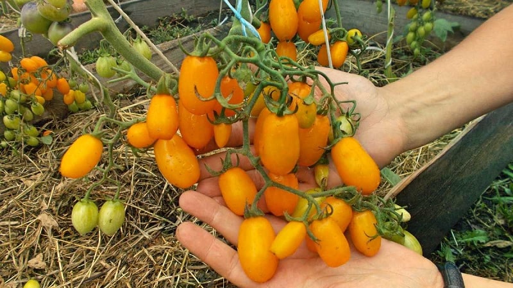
Estimate the distance from the camera to the ripening tomato at 257,249. I need it in centimetres.
About 45.0 centimetres.
How big is the ripening tomato at 257,249 along its longest side in centimetres?
I make the ripening tomato at 257,249 about 4.8 centimetres.
Grasp planning: width of the ripening tomato at 257,249 in centimetres?
I'd put it at 2.4 centimetres.
